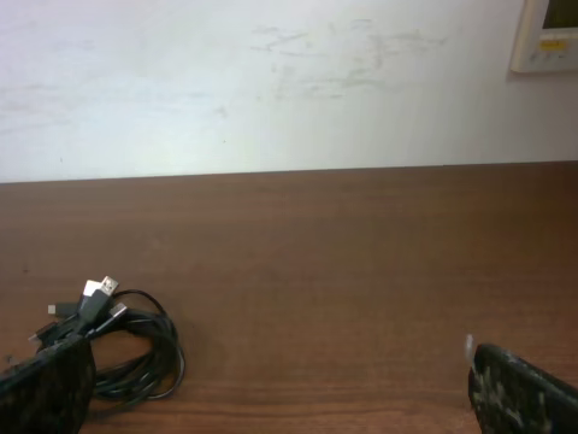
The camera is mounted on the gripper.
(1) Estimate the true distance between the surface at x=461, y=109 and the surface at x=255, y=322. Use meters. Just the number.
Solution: 0.461
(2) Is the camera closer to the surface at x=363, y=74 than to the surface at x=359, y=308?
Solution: No.
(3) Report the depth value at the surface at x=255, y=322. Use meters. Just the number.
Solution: 0.340
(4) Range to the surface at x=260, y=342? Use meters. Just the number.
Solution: 0.320
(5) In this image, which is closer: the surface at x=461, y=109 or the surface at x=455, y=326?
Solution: surface at x=455, y=326
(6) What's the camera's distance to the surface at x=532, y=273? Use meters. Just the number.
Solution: 0.387
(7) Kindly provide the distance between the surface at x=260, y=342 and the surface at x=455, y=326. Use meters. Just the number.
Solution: 0.164
